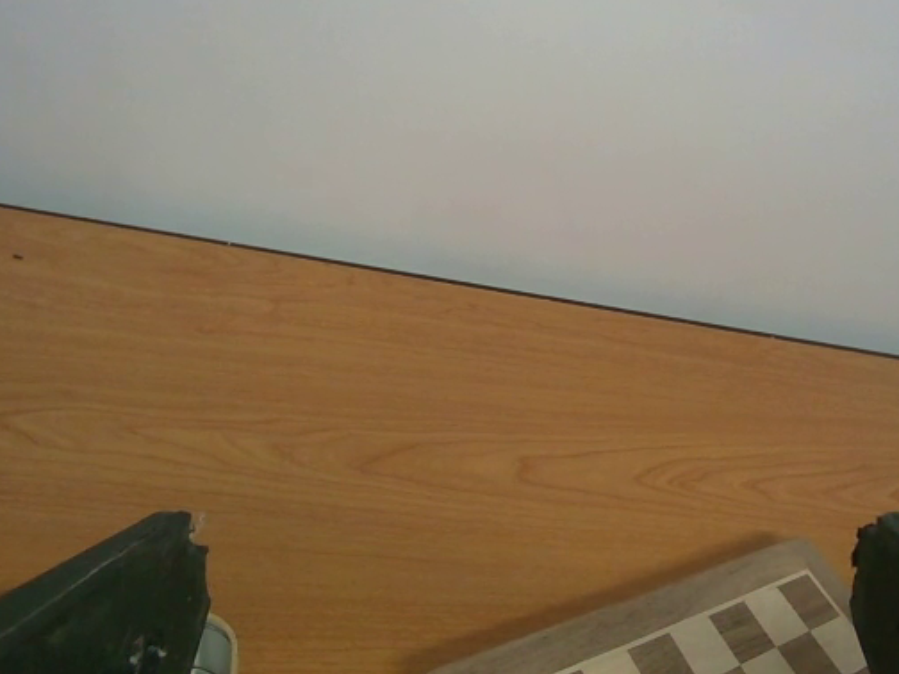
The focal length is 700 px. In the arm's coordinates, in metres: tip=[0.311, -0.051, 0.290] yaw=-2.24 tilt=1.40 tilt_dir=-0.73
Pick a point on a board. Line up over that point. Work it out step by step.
Board: pixel (746, 646)
Where the gripper would land: below the image
Gap right in the image ~ 0.212 m
Gap up in the image ~ 0.153 m
Image right, in the arm's axes = (cos(yaw), sin(yaw)) = (cos(-2.24), sin(-2.24)) = (-0.620, -0.784)
Image up, in the arm's axes = (-sin(yaw), cos(yaw)) = (0.784, -0.620)
Move = gap right * image right + gap up * image up = 0.212 * (-0.620, -0.784) + 0.153 * (0.784, -0.620) = (-0.011, -0.261) m
Goal = tip + move = (0.311, -0.051) + (-0.011, -0.261) = (0.300, -0.312) m
Distance to move = sqrt((-0.011)**2 + (-0.261)**2) = 0.261 m
Lined up before the move (within 0.02 m)? 0.261 >= 0.02, so no
